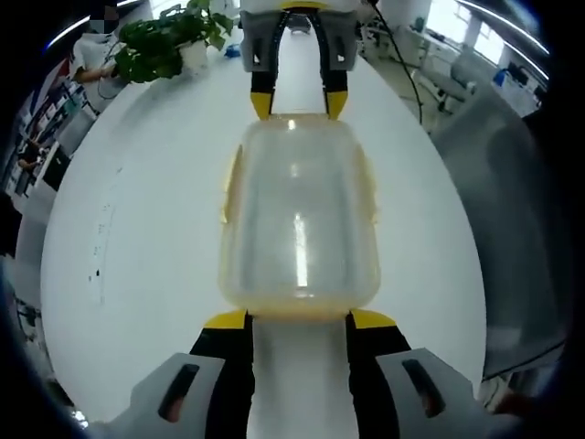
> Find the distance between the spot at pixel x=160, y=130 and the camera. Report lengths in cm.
29.6 centimeters.
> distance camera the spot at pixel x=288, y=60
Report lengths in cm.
40.2 centimeters.
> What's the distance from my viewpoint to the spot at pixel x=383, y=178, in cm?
23.4 centimeters.
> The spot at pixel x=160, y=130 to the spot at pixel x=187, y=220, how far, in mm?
254 millimeters.
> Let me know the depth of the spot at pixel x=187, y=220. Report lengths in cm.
21.3 centimeters.
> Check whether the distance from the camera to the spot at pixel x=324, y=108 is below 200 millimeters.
Nope.
